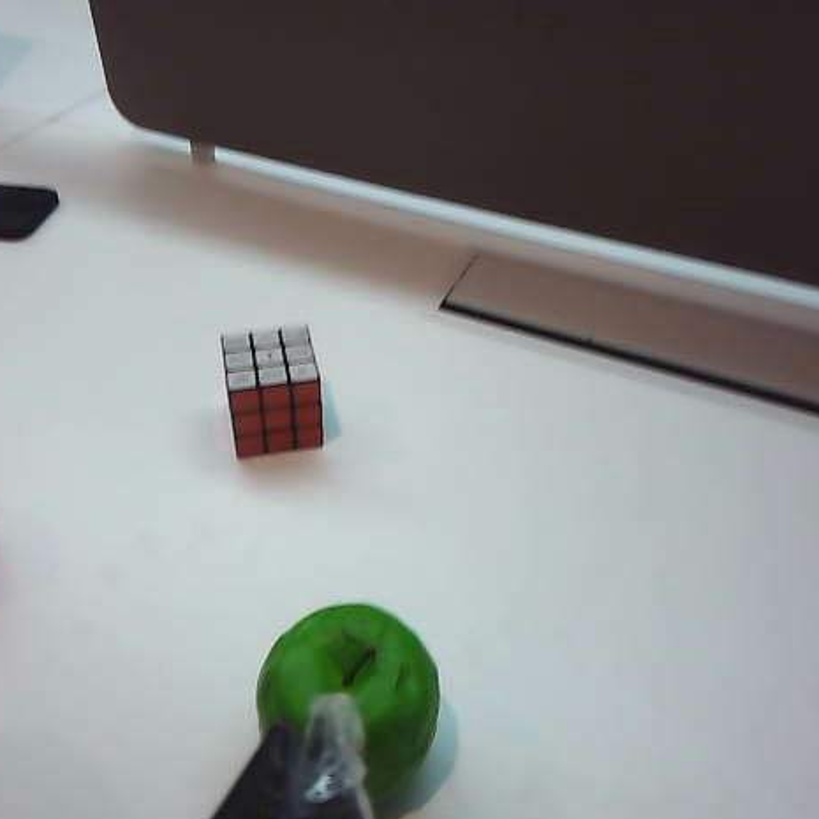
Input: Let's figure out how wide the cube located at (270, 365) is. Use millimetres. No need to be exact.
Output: 57 mm
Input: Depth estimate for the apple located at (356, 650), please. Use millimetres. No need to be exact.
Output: 347 mm
